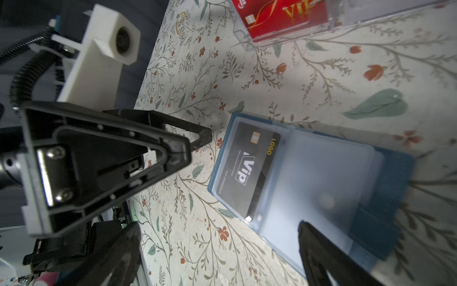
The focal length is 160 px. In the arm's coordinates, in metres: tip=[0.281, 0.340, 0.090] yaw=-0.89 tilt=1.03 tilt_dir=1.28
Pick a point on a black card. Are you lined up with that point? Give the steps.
Black card: pixel (254, 145)
Where the gripper would land, going straight down: (270, 219)
Gap right in the picture ~ -0.010 m
Gap up in the picture ~ 0.065 m
Picture right, in the arm's axes = (cos(yaw), sin(yaw)) = (cos(-0.89), sin(-0.89)) = (0.629, -0.777)
Picture up, in the arm's axes = (-sin(yaw), cos(yaw)) = (0.777, 0.629)
Move = gap right * picture right + gap up * picture up = -0.010 * (0.629, -0.777) + 0.065 * (0.777, 0.629) = (0.044, 0.049) m
Goal = tip + move = (0.281, 0.340) + (0.044, 0.049) = (0.325, 0.389) m
Length of the move = sqrt(0.044**2 + 0.049**2) = 0.066 m
Lined up (within 0.02 m)? 0.066 >= 0.02, so no
